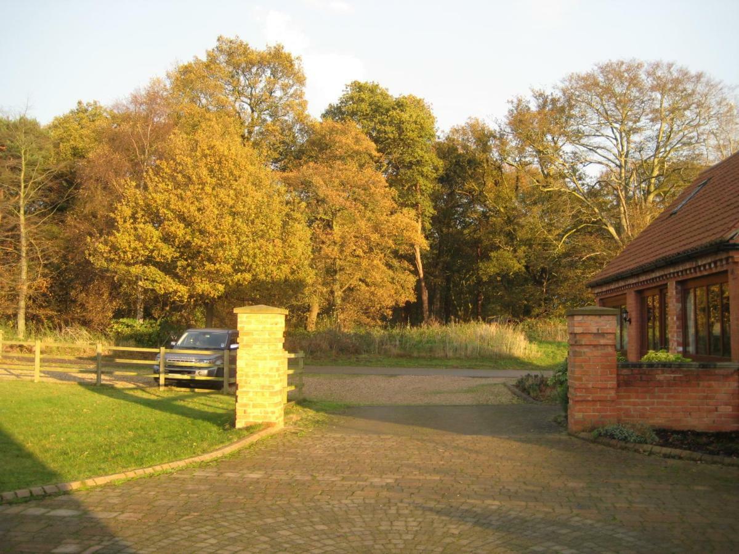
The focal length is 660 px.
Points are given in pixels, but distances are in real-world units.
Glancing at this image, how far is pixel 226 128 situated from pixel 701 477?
3139 centimetres

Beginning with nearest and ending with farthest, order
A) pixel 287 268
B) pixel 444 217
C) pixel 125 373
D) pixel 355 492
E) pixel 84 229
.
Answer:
pixel 355 492
pixel 125 373
pixel 287 268
pixel 84 229
pixel 444 217

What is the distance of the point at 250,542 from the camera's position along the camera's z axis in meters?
5.28

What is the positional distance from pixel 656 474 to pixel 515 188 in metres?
41.3

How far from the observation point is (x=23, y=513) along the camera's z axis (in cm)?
594

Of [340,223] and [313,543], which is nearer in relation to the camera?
[313,543]

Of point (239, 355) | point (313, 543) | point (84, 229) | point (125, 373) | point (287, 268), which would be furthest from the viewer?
point (84, 229)

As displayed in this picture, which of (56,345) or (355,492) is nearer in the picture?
(355,492)

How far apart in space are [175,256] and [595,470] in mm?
22678

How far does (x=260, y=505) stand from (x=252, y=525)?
0.66 meters

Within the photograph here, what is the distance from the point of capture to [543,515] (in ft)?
20.2

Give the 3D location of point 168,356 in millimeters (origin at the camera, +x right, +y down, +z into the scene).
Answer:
(-5184, 2040, 16891)

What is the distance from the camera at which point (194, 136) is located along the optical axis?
30.8 m

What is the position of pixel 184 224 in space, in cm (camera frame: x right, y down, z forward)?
(-789, -225, 2794)

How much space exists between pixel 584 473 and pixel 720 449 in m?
2.32

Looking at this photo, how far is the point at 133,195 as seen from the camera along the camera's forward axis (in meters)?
28.7

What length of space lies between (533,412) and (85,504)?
948 cm

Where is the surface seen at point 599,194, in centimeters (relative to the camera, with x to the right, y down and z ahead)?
(1478, -532, 4209)

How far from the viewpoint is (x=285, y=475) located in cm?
768

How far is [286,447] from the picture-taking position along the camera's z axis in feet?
30.8

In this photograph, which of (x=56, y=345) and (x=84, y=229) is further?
(x=84, y=229)

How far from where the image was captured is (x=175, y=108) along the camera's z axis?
3706 cm

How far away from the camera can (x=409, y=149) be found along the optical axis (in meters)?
44.6
